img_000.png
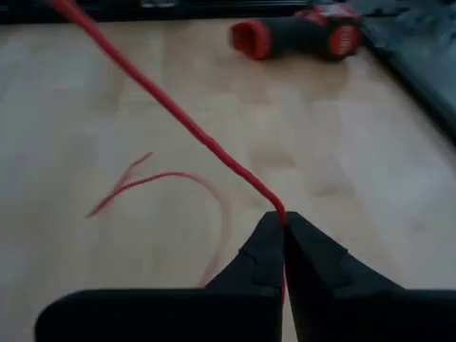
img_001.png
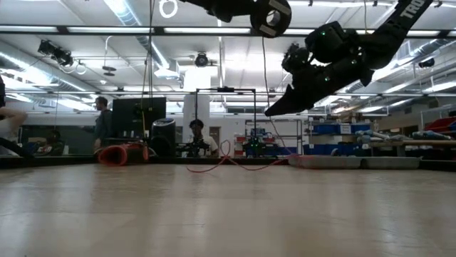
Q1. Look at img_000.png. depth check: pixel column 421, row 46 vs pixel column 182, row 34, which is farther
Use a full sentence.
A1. As for pixel column 421, row 46 and pixel column 182, row 34, the farther away is pixel column 421, row 46.

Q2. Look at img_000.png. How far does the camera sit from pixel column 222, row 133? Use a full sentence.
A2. The depth of pixel column 222, row 133 is 0.319 m.

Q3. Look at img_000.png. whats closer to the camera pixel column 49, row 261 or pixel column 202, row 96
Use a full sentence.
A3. Between pixel column 202, row 96 and pixel column 49, row 261, the nearer to the camera turns out to be pixel column 49, row 261.

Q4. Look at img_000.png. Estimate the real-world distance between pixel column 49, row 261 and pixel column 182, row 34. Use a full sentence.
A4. The actual distance between pixel column 49, row 261 and pixel column 182, row 34 is close to 0.371 m.

